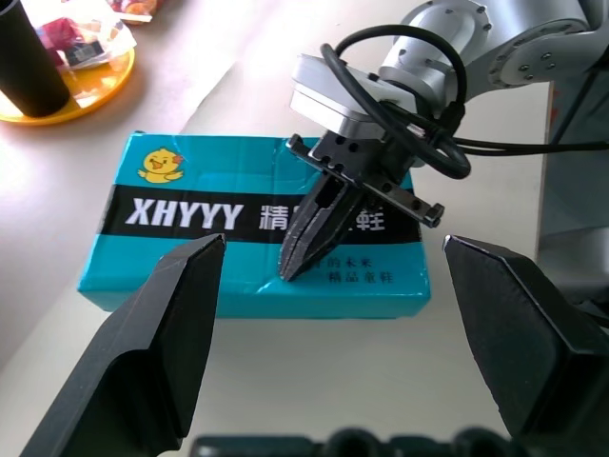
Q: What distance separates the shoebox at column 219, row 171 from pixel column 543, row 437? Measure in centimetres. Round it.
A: About 24cm.
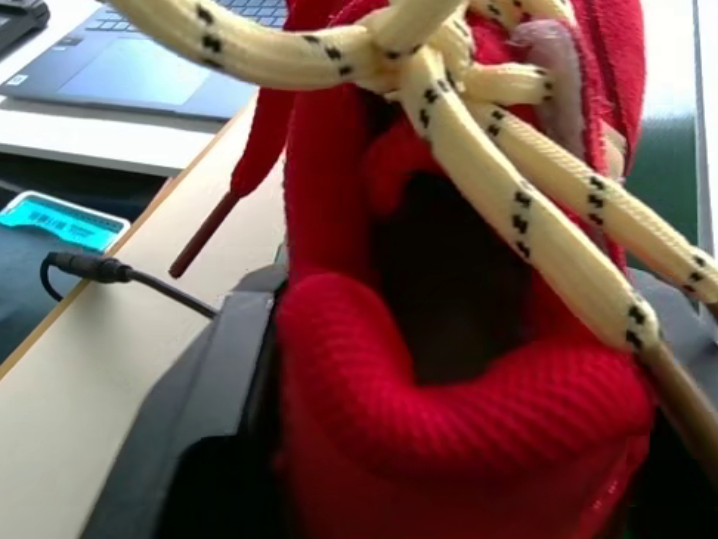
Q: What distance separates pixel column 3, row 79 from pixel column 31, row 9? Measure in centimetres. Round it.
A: About 9cm.
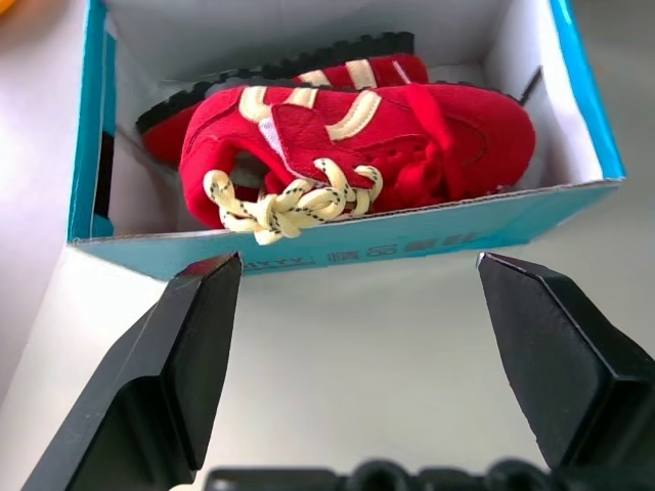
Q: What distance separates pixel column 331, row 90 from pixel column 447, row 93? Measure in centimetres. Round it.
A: About 5cm.
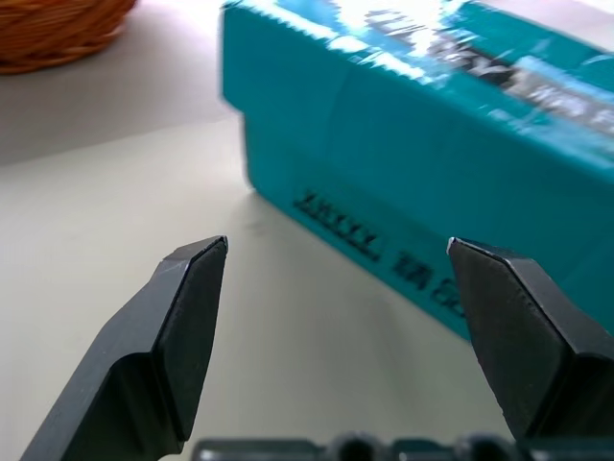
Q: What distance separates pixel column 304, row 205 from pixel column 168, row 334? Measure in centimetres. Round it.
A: About 13cm.
